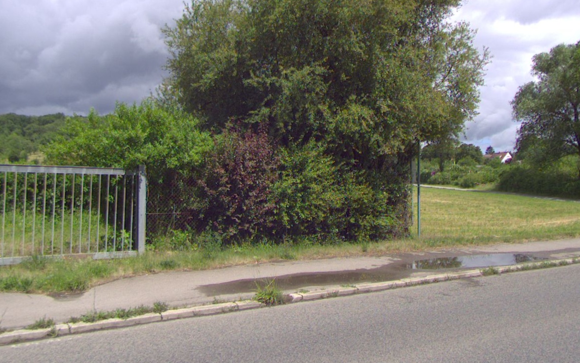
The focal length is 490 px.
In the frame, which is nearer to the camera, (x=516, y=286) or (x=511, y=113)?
(x=516, y=286)

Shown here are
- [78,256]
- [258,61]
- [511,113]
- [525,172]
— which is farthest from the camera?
[525,172]

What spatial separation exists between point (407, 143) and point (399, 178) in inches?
37.4

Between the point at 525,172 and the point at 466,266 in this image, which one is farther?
the point at 525,172

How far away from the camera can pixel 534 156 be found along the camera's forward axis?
5162 centimetres

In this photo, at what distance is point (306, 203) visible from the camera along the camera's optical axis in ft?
36.4

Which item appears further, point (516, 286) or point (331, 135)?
point (331, 135)

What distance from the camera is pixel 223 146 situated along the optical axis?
1014 cm

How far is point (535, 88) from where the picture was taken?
52.0 metres

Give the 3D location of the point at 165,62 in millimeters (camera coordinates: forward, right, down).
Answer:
(13651, -3573, -3279)

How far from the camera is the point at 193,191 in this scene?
10570 millimetres

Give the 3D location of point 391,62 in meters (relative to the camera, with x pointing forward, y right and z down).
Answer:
(11.69, 2.38, -2.70)

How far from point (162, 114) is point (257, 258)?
355 cm

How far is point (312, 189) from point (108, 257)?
4.38 m

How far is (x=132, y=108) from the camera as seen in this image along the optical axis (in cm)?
985

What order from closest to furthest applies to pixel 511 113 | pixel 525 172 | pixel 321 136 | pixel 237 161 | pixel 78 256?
pixel 78 256, pixel 237 161, pixel 321 136, pixel 511 113, pixel 525 172

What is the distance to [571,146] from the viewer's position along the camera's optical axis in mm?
50363

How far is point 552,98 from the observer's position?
52201 millimetres

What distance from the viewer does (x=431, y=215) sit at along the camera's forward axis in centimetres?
2347

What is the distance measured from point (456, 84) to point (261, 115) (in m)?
5.45

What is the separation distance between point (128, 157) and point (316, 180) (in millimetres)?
4120

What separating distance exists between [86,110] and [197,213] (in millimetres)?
3401

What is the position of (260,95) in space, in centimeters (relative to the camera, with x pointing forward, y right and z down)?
(1230, -77, -210)
